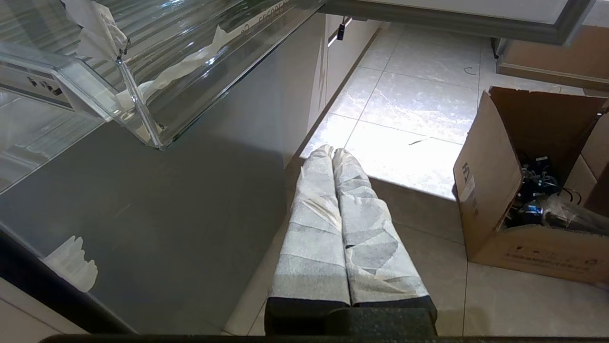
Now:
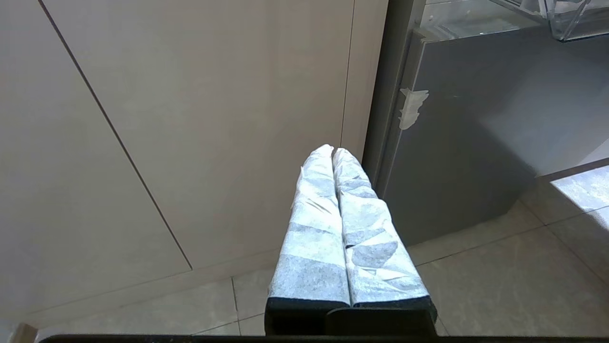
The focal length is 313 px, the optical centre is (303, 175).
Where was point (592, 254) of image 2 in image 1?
[565, 287]
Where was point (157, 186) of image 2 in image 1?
hidden
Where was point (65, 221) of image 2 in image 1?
out of view
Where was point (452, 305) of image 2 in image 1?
out of view
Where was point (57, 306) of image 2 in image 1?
out of view
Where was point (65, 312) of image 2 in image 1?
out of view
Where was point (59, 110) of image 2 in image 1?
out of view
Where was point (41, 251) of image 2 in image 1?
out of view
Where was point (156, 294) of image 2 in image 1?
out of view
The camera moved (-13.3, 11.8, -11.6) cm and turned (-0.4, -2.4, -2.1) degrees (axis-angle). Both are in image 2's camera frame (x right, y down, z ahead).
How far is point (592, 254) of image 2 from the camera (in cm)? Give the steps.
In image 1: (565, 287)
Lens distortion: small
Corrected for the turn = (565, 287) rotated by (0.4, 2.4, 2.1) degrees = (583, 299)
Shift in y = 299 − 254 = 45 px
Pixels from centre = 299 − 175 = 124 px
Depth = (focal length × move down − pixels from centre × move ahead) ÷ shift = (313 × 11.8 − 124 × (-11.6)) ÷ 45 = (3693.4 − (-1438.4)) ÷ 45 = 5131.8 ÷ 45 = 114.0 cm
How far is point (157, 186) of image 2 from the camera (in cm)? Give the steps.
In image 1: hidden, so can't triangulate
Depth by eye ≈ 65.8 cm
